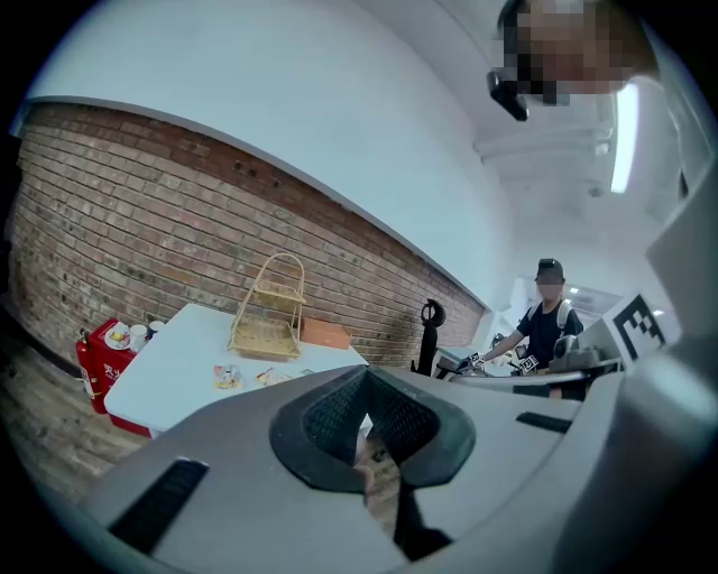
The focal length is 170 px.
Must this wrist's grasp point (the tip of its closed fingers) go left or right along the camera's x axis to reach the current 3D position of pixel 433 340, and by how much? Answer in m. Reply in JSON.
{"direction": "right", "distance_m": 0.398}

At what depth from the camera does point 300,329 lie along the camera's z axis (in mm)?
760

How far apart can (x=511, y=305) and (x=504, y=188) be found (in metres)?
1.84

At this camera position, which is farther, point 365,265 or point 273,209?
point 365,265

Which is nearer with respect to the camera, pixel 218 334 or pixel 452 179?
pixel 218 334

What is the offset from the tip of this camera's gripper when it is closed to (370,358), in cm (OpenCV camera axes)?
(5.7, 47.4, 106.4)

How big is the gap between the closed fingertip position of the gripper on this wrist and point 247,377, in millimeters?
442

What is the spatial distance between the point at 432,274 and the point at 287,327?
1184mm

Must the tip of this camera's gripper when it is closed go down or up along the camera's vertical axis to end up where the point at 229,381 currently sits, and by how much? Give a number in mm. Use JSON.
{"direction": "down", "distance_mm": 170}

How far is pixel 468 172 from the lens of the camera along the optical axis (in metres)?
1.21

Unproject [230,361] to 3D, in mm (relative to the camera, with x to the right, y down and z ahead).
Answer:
(-370, 214, 383)

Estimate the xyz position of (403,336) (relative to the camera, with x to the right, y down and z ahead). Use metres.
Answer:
(0.338, 0.416, 1.325)

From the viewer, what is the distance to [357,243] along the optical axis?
0.94 m

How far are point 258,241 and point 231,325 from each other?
37.3 centimetres

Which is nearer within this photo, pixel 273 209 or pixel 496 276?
pixel 273 209

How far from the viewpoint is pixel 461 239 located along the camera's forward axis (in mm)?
1289

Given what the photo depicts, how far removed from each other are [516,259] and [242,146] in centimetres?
406.0

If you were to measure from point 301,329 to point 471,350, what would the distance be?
240.3 centimetres

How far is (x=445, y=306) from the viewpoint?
1.61 m

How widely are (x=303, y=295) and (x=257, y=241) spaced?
338 mm

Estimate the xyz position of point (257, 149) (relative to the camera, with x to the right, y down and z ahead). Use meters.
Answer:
(-0.397, -0.520, 0.477)

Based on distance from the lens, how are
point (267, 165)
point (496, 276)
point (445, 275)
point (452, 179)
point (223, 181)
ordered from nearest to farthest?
1. point (223, 181)
2. point (267, 165)
3. point (452, 179)
4. point (445, 275)
5. point (496, 276)

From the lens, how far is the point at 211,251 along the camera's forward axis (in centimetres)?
56.6

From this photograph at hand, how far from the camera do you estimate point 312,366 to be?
1.829 feet

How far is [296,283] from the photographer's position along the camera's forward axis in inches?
31.43

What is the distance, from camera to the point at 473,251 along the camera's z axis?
1459 millimetres

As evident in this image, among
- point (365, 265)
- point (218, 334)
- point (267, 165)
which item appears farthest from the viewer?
point (365, 265)
